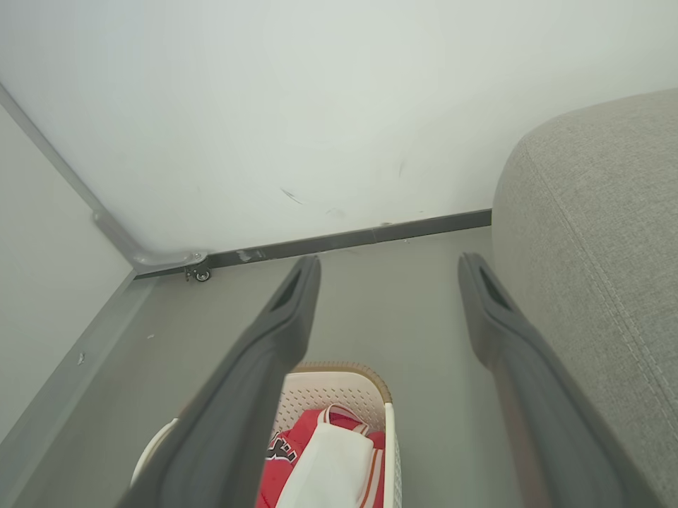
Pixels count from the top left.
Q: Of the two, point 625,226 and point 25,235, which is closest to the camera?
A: point 625,226
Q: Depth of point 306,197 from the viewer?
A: 33.1 inches
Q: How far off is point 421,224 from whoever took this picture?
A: 33.1 inches
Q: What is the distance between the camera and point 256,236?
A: 37.1 inches
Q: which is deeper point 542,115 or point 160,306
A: point 160,306
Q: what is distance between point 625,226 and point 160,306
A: 39.7 inches
